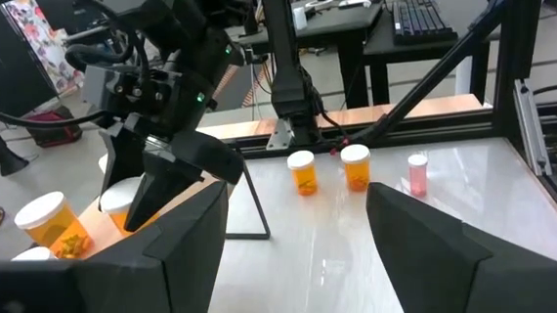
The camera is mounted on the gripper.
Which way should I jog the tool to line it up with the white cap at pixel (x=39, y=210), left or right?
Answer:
left
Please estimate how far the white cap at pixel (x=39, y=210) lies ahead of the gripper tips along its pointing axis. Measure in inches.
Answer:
around 6.8 inches
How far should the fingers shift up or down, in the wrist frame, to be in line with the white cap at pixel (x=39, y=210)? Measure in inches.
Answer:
down: 4.7 inches
